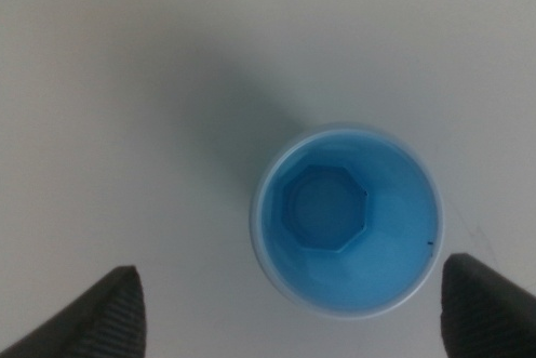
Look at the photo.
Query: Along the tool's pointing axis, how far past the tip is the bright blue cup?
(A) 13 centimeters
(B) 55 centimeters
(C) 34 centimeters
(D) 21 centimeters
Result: A
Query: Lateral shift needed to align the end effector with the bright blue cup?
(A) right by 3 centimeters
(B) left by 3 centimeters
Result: A
